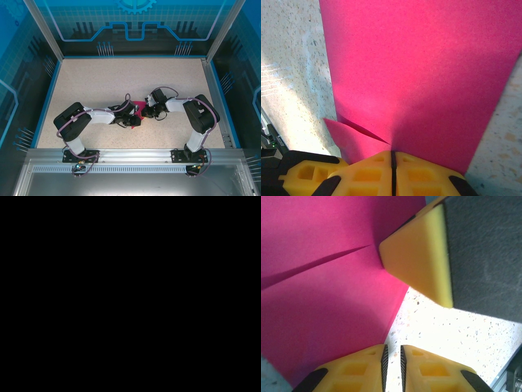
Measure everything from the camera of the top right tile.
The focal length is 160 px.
alignment move for the paper at x=416, y=74? Use inches.
Answer:
Roughly 0.3 inches right and 2.0 inches up.
